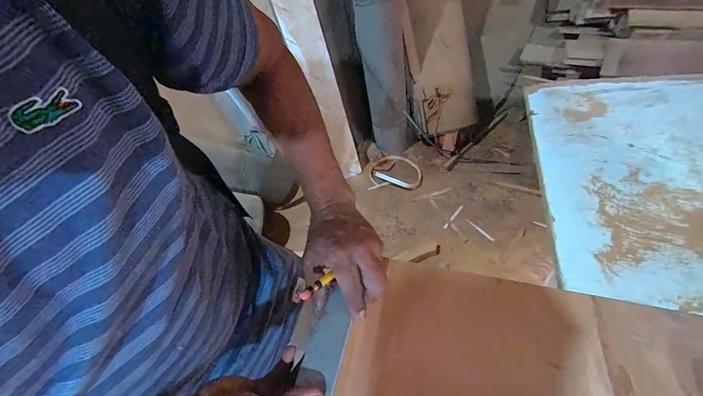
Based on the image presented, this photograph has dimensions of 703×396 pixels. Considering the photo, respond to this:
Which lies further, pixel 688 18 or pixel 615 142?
pixel 688 18

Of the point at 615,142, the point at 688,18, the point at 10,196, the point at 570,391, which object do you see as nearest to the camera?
the point at 10,196

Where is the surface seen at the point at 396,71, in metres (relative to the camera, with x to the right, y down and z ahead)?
(0.228, -0.646, 1.570)

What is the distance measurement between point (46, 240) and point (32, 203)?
0.024 metres

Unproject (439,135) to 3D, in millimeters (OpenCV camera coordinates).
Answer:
(466, -327, 1615)

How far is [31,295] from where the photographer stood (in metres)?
0.179

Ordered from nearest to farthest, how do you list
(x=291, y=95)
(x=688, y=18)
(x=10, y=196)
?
1. (x=10, y=196)
2. (x=291, y=95)
3. (x=688, y=18)

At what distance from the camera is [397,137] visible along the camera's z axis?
1694mm

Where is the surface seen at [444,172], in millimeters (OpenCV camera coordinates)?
(488, -131, 1601)

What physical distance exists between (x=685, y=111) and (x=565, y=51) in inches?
33.36

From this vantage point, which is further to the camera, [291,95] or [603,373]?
[291,95]

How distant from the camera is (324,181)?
383 mm

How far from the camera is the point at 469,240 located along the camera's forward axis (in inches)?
52.80

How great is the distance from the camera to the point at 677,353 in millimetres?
300

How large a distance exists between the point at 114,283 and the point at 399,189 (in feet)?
4.763

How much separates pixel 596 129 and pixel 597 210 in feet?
0.684

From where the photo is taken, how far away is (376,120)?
169.1 centimetres

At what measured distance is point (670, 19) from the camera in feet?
3.731

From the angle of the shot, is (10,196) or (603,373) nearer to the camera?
(10,196)

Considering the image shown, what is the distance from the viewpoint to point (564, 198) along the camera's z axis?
51.3 cm

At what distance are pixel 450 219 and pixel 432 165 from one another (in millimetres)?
375

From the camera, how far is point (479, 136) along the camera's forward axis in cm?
155.5

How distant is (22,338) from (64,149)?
0.384 feet
